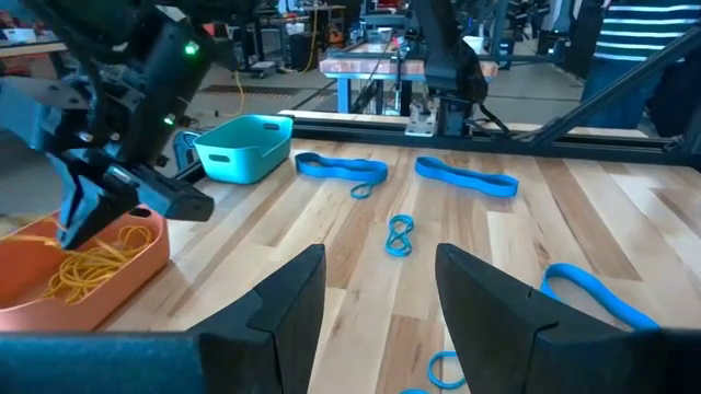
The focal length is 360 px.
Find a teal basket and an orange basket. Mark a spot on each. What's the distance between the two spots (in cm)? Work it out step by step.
Teal basket: at (254, 158), depth ≈ 48.9 cm
Orange basket: at (30, 258), depth ≈ 31.3 cm
Gap across the image ≈ 18.8 cm
Depth gap = 48.9 - 31.3 = 17.6 cm
Straight-line distance = √(gap across the image² + depth gap²) = √(18.8² + 17.6²) = 25.8 cm
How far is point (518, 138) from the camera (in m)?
0.59
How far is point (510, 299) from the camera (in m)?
0.07
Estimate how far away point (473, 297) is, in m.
0.08
